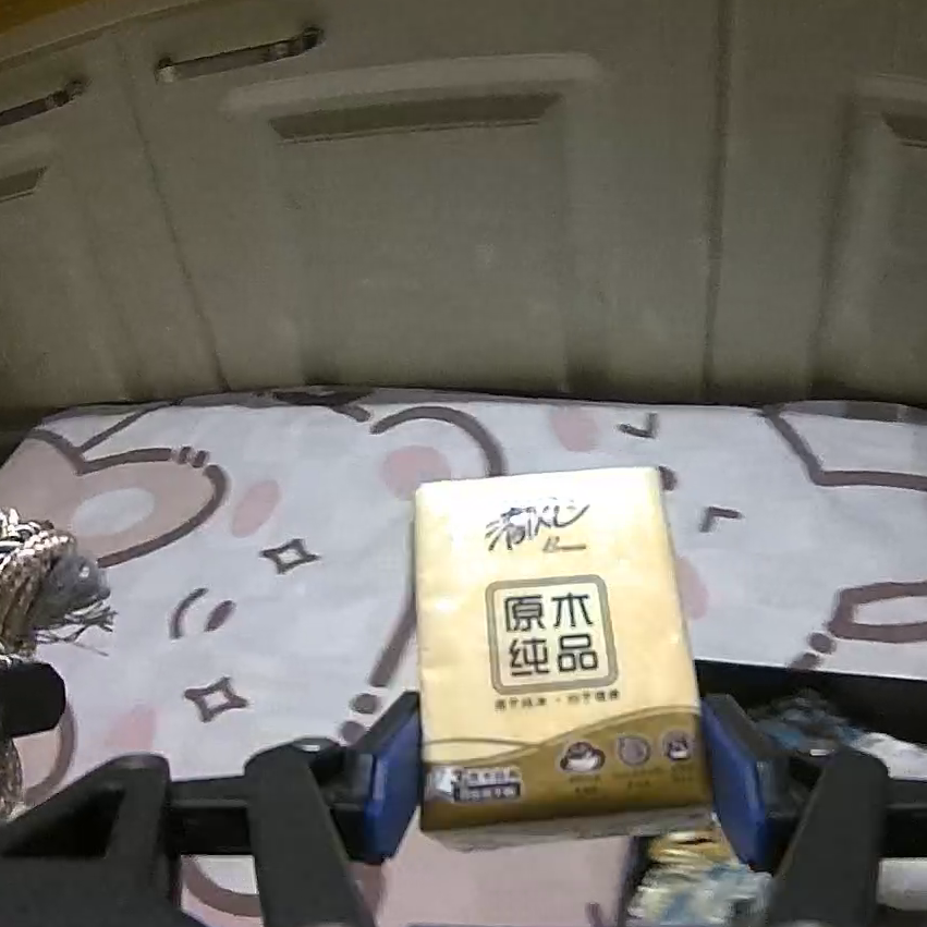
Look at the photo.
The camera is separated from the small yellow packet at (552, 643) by 4.9 in.
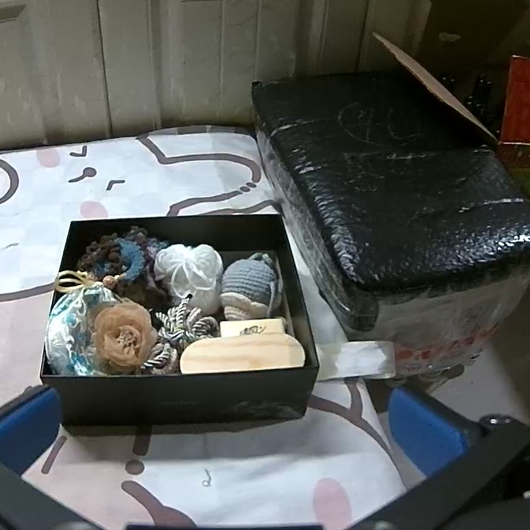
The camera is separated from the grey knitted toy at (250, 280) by 16.3 in.
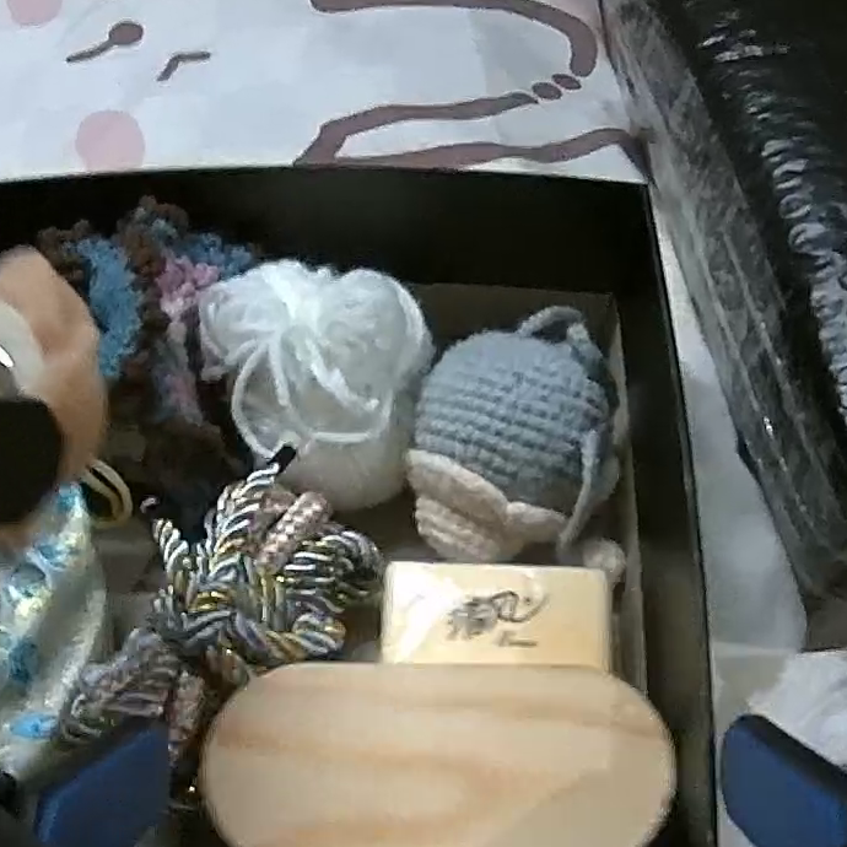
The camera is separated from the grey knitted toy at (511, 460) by 7.7 in.
